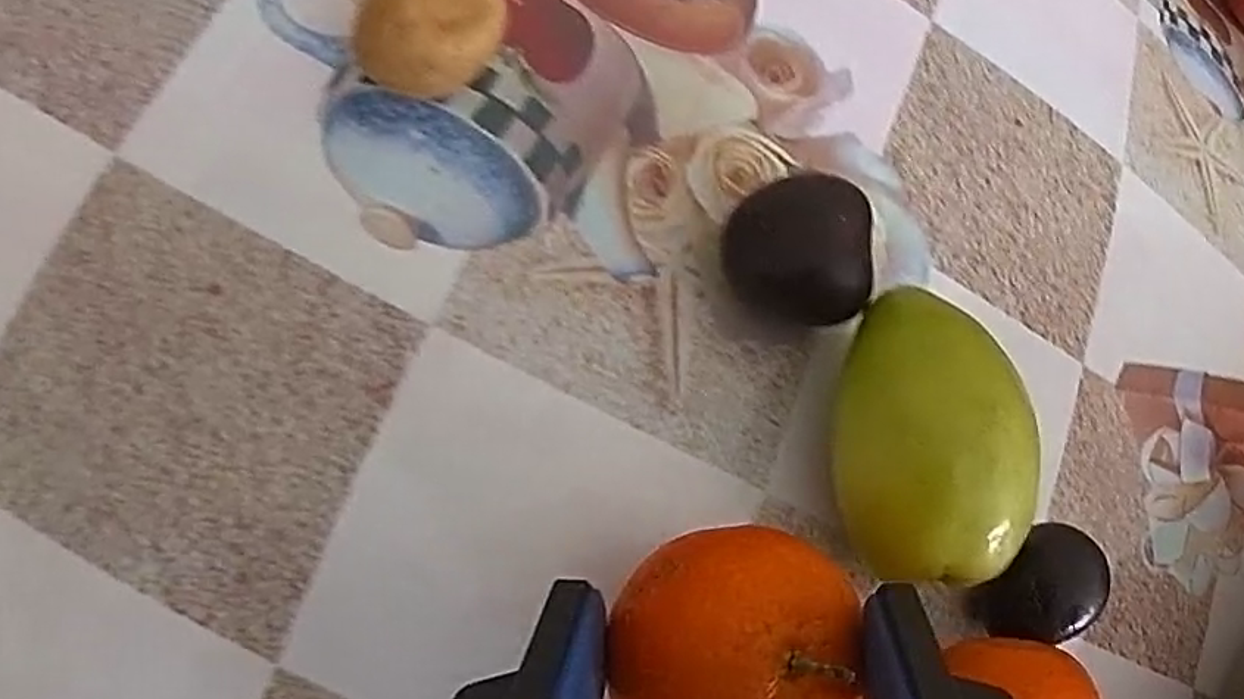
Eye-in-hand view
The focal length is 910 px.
**Question:** Camera-to-green fruit seen at 931,417 range (meters)?
**Answer:** 0.146

**Question:** Judging by the image, how wide do you think the green fruit seen at 931,417 is (meters)?
**Answer:** 0.037

